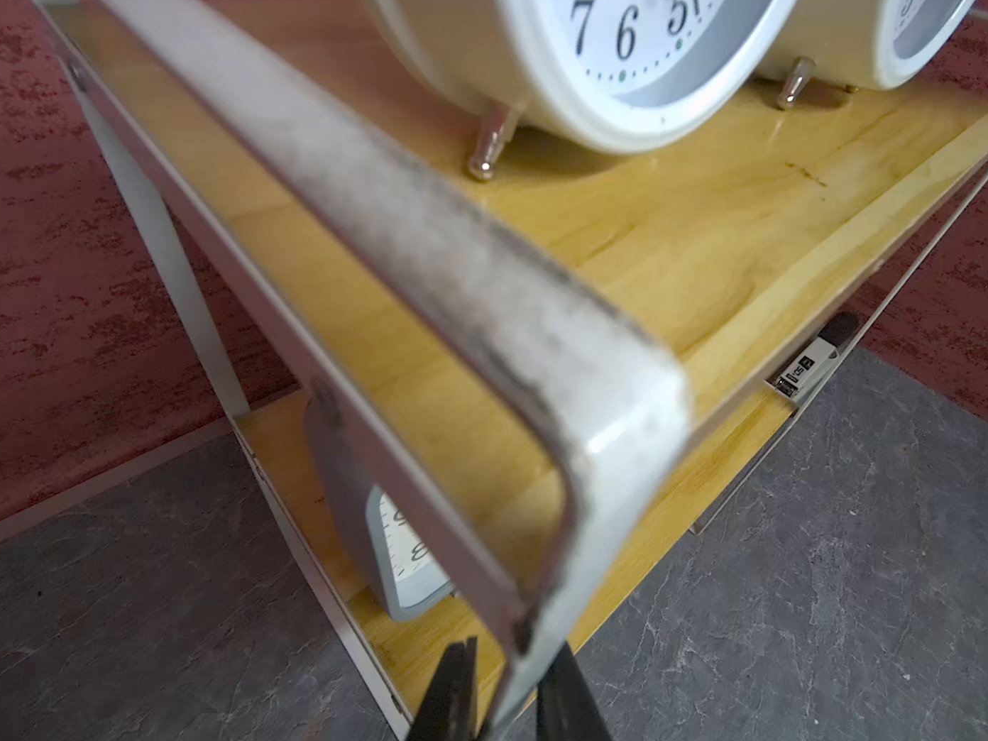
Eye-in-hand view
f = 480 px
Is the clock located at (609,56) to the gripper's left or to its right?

Right

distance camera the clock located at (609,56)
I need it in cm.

8.9 centimetres

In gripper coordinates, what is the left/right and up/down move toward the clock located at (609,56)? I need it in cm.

1.9 centimetres to the right, then 10.0 centimetres up

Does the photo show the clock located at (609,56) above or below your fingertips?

Above

